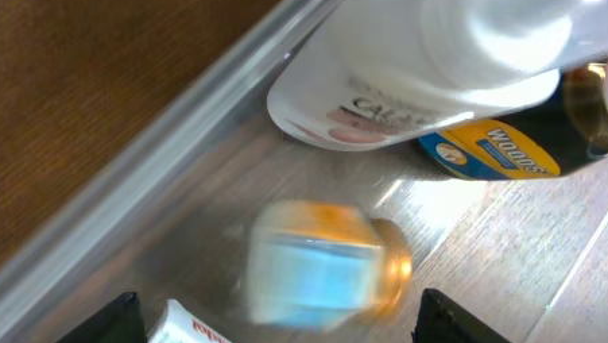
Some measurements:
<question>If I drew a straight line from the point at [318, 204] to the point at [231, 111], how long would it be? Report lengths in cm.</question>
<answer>Approx. 5.7 cm</answer>
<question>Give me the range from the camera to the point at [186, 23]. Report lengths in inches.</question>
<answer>Approx. 7.4 in</answer>
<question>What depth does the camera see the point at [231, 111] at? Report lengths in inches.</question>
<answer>Approx. 7.5 in</answer>
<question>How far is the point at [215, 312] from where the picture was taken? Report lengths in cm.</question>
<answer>Approx. 18.6 cm</answer>
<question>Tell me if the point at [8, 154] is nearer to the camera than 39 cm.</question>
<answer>Yes</answer>
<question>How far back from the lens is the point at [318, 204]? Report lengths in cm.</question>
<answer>Approx. 19.8 cm</answer>
